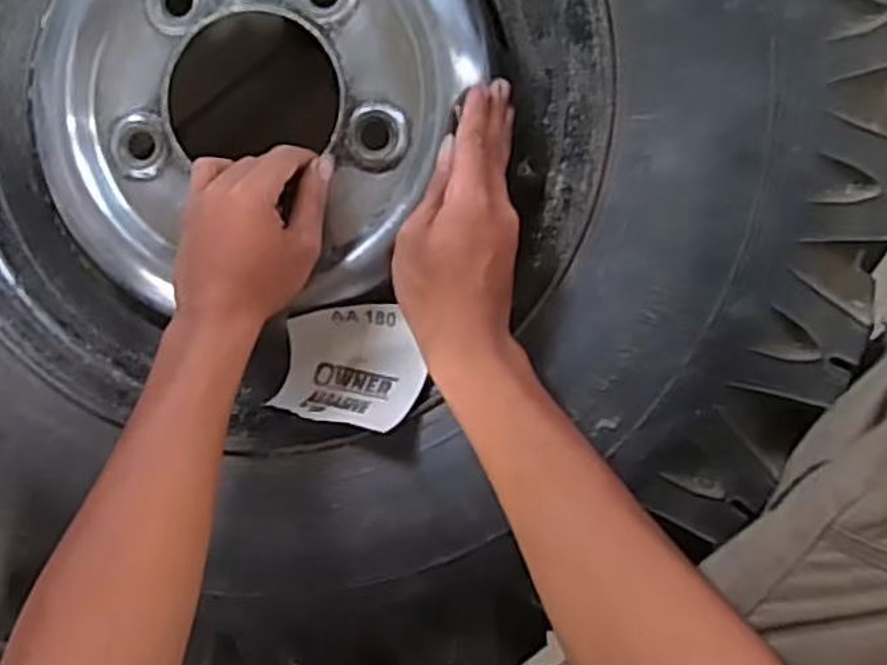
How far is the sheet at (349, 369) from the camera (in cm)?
54.1
